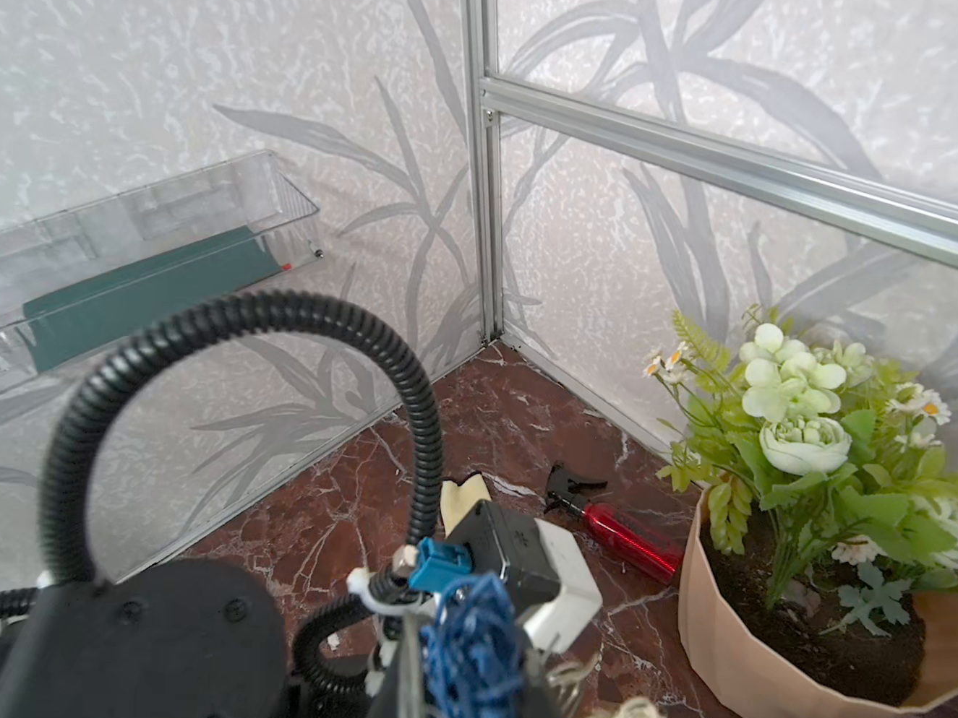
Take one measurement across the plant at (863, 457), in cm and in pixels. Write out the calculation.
Actual size ≈ 19.4 cm
Edges: (767, 590), (918, 383)
Size in pixels = √((918 - 767)² + (590 - 383)²) = 256 px
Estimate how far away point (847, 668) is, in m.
0.40
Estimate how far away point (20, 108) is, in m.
0.41
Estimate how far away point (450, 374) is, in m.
0.83
